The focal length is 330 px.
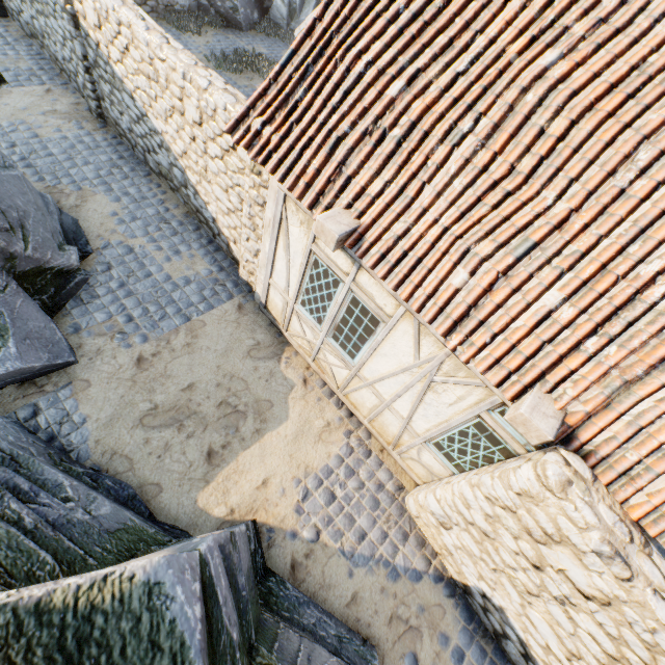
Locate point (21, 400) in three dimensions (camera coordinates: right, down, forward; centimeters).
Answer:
(-452, 99, 482)

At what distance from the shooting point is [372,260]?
3.88 meters

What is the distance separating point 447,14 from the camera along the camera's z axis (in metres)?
3.72

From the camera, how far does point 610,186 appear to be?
326 centimetres

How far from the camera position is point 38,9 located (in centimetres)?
796

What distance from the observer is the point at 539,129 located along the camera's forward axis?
3410mm

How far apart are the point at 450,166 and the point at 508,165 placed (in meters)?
0.58

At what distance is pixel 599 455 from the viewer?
3.18 meters

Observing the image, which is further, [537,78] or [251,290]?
[251,290]

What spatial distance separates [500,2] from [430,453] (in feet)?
18.3

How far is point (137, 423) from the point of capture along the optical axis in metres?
5.08

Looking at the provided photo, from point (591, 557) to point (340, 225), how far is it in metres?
4.08

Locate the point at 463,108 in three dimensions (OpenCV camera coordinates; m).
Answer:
(1.43, -2.44, 3.63)

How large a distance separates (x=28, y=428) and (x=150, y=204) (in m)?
5.04

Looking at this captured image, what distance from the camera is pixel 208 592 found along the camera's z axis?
8.36ft

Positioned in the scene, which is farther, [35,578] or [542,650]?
[542,650]

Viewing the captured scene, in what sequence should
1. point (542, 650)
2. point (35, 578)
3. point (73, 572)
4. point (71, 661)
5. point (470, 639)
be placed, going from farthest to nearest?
point (470, 639), point (542, 650), point (73, 572), point (35, 578), point (71, 661)

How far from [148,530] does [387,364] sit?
3.59 metres

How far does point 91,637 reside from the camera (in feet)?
6.88

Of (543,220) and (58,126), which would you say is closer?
(543,220)

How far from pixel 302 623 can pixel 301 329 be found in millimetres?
4097

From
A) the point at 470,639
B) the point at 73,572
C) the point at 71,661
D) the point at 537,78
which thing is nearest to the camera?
the point at 71,661

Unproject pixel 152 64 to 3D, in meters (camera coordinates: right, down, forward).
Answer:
(-3.12, -4.64, 5.76)
